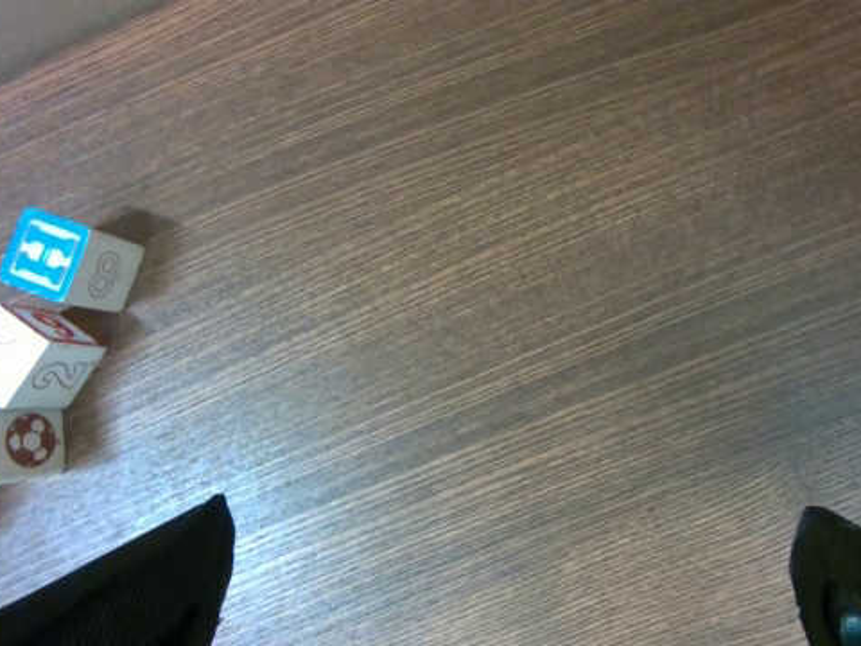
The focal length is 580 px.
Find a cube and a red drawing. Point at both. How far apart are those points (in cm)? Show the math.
Cube: at (70, 262), depth ≈ 21.6 cm
Red drawing: at (29, 440), depth ≈ 22.2 cm
Offset across the image ≈ 7.1 cm
Depth offset = 22.2 − 21.6 = 0.6 cm
Straight-line distance = √(offset across the image² + depth offset²) = √(7.1² + 0.6²) = 7.1 cm
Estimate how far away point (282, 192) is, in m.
0.244
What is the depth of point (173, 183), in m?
0.249
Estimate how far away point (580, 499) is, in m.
0.220
